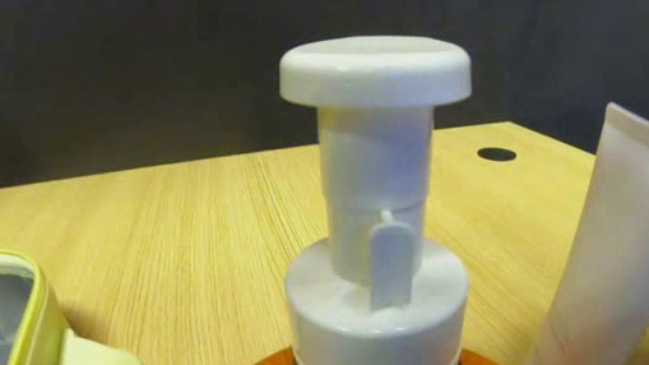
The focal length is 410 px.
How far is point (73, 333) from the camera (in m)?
0.172
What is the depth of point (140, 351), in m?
0.207
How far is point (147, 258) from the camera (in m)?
0.310
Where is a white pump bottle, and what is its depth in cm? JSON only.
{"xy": [372, 282], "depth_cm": 8.6}
